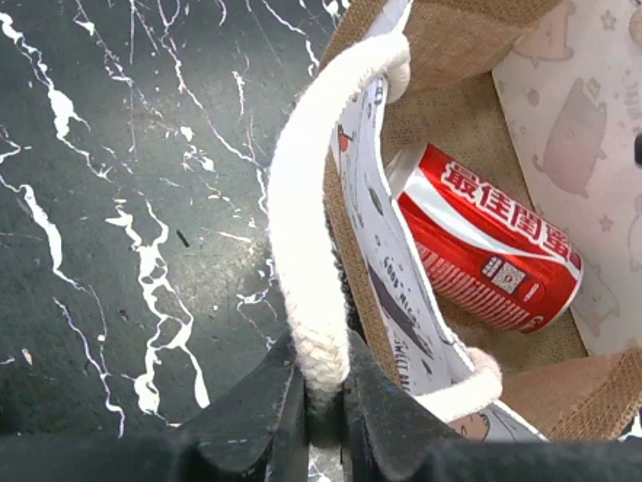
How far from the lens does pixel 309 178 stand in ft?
0.343

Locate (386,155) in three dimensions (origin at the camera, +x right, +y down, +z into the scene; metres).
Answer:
(0.039, -0.051, 0.340)

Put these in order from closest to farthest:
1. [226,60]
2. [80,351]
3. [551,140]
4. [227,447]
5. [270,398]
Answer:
[227,447] → [270,398] → [80,351] → [551,140] → [226,60]

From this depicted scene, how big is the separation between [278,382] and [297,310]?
14 millimetres

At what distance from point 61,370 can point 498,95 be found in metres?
0.294

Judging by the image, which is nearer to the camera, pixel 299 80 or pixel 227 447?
pixel 227 447

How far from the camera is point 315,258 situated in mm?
101

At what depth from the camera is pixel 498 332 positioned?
1.063 feet

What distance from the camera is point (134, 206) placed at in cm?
31.6

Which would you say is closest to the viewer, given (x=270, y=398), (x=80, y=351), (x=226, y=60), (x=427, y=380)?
(x=270, y=398)

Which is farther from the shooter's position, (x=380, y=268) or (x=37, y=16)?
(x=37, y=16)

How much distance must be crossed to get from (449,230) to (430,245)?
0.012 meters

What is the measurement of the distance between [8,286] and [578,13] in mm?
314

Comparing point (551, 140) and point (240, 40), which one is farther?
point (240, 40)

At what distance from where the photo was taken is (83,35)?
0.330 m

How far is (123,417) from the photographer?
29.3 centimetres

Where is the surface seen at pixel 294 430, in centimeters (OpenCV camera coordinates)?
(-0.4, 2.7, 8.1)

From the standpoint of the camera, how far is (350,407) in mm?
93

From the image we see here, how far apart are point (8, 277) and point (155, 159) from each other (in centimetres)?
9.9

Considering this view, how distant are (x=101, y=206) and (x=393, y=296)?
0.601ft

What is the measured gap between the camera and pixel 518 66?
33.1 cm

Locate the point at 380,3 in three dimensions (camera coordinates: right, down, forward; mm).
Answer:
(22, -87, 212)

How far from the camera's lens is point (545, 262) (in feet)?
0.945
